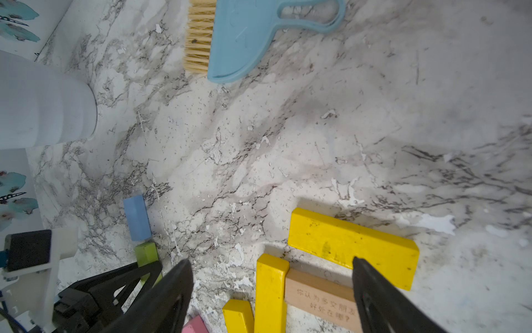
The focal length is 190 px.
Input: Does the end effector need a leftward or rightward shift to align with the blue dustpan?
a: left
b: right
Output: a
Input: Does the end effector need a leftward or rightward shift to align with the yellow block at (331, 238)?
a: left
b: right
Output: b
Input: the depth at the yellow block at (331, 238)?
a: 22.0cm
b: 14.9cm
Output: b
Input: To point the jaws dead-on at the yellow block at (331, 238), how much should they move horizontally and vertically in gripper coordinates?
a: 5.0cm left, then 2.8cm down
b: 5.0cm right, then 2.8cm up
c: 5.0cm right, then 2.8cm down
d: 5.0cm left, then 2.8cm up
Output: c
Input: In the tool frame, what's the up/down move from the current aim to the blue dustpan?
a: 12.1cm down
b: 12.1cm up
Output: b
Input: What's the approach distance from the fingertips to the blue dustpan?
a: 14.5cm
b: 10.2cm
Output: a
